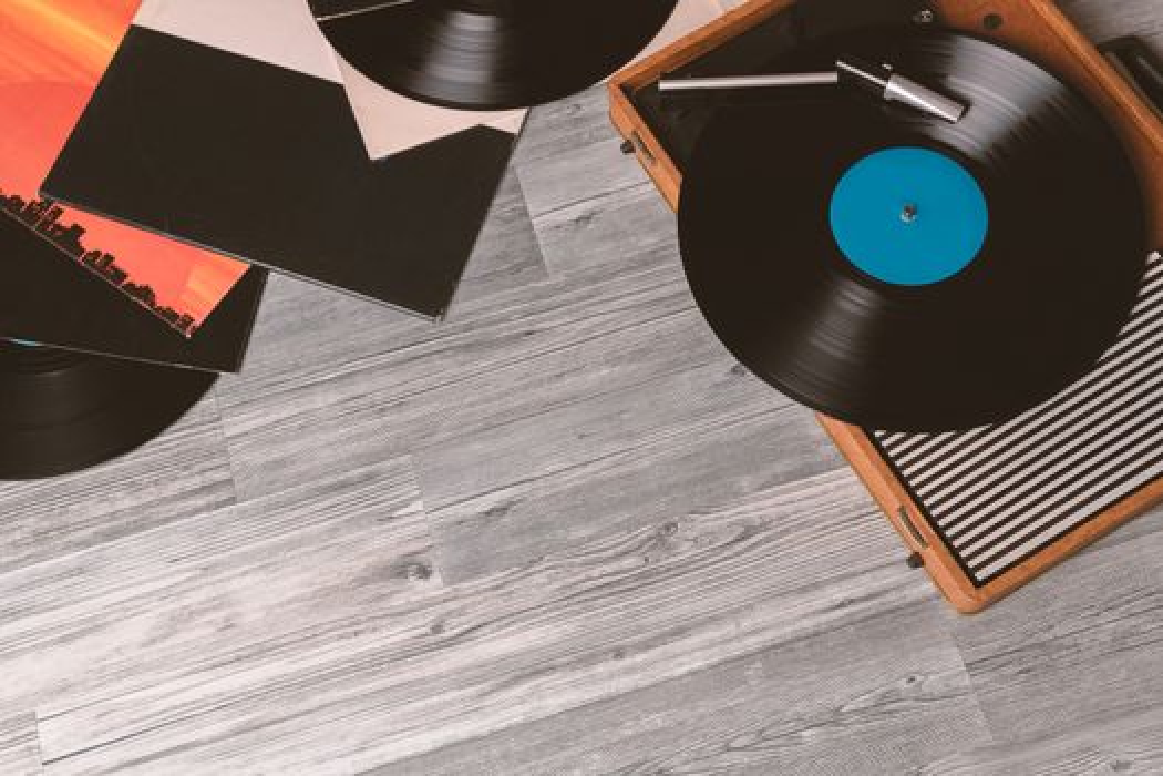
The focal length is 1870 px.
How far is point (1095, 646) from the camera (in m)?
1.38
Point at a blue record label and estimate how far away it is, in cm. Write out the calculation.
Pixel: (909, 216)
Endpoints: (831, 207), (989, 227)
Size in pixels = √((989 - 831)² + (227 - 207)²) = 159 px
Real size ≈ 10.2 cm
Distance from the camera = focal length · real size / size in pixels = 1870 · 10.2 / 159 = 120.0 cm
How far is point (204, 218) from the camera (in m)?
1.38
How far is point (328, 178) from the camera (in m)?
1.39
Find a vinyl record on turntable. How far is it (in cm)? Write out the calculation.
Pixel: (916, 240)
Endpoints: (681, 240), (1141, 236)
Size in pixels = √((1141 - 681)² + (240 - 236)²) = 460 px
Real size ≈ 29.5 cm
Distance from the camera = focal length · real size / size in pixels = 1870 · 29.5 / 460 = 119.9 cm
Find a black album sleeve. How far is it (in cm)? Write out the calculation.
Pixel: (275, 174)
Endpoints: (85, 116), (479, 231)
Size in pixels = √((479 - 85)² + (231 - 116)²) = 410 px
Real size ≈ 30.6 cm
Distance from the camera = focal length · real size / size in pixels = 1870 · 30.6 / 410 = 139.6 cm
